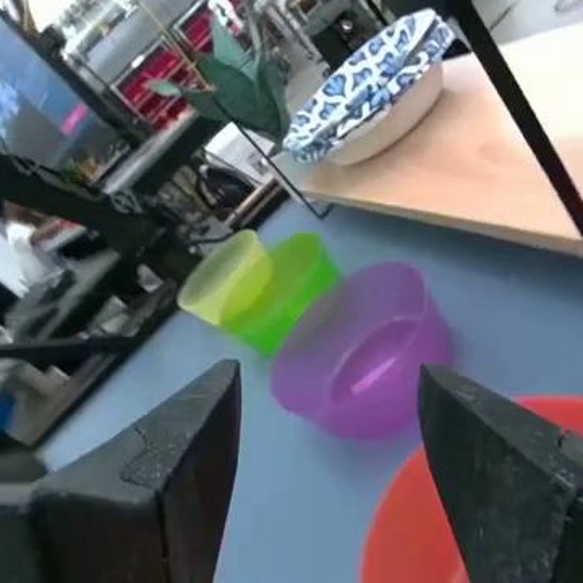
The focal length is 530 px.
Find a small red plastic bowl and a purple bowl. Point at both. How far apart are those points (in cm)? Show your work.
Small red plastic bowl: at (412, 553), depth ~ 20.3 cm
Purple bowl: at (371, 331), depth ~ 37.1 cm
Gap across the image ~ 7.5 cm
Depth gap = 37.1 - 20.3 = 16.8 cm
Straight-line distance = sqrt(gap across the image**2 + depth gap**2) = sqrt(7.5**2 + 16.8**2) = 18.4 cm
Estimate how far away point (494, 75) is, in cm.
18.7
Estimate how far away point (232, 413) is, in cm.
9.6
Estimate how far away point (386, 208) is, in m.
0.398
